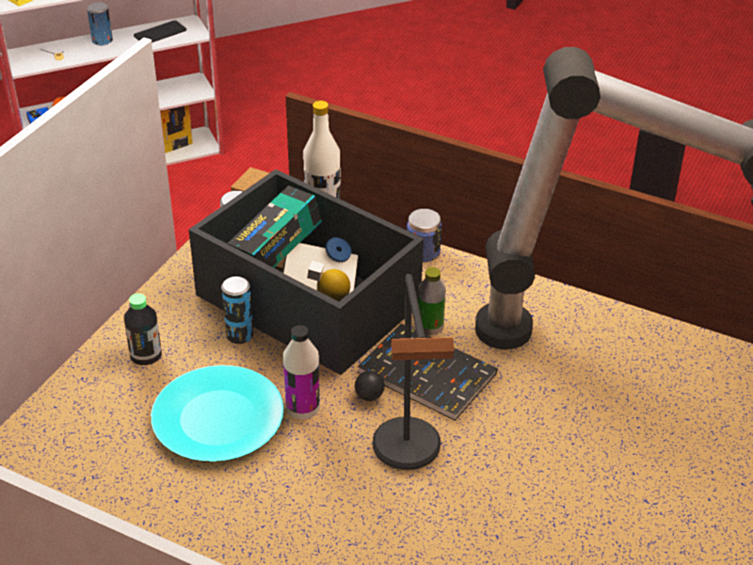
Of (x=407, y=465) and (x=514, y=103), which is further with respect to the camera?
(x=514, y=103)

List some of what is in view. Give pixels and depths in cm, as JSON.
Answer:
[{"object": "block", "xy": [315, 271], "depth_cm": 243.5}, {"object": "book", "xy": [432, 377], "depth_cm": 239.6}]

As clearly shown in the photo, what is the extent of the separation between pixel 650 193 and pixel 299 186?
5.412 ft

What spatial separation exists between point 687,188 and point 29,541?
2.820m

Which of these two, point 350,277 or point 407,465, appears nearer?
point 407,465

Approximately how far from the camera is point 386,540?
2.121 m

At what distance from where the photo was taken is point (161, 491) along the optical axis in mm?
2200

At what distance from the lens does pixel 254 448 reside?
2.250 meters

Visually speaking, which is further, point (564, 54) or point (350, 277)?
point (350, 277)

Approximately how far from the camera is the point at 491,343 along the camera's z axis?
247.2 cm

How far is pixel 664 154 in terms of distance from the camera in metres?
3.807

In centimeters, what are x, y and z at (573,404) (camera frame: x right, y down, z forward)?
(36.7, 22.7, 236.7)

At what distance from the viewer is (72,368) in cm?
242.9

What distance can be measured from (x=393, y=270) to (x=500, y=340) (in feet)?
0.817

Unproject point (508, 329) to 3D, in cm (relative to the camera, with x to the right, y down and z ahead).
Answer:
(25.7, 9.1, 247.1)

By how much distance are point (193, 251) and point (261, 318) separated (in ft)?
0.628

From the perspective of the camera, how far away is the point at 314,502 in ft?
7.163

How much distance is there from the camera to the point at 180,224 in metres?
4.047
